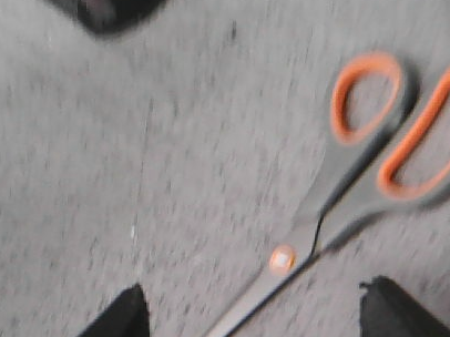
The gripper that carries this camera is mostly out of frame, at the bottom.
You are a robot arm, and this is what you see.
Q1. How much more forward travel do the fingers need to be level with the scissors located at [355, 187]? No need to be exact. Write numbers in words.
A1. one hundred fifteen millimetres

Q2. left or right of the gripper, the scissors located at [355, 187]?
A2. right

